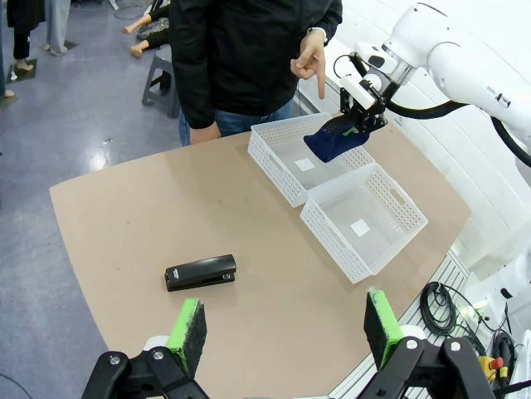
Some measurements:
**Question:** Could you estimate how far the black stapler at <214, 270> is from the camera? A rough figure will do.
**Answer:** 47 centimeters

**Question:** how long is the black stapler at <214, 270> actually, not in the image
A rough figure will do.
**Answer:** 12 centimeters

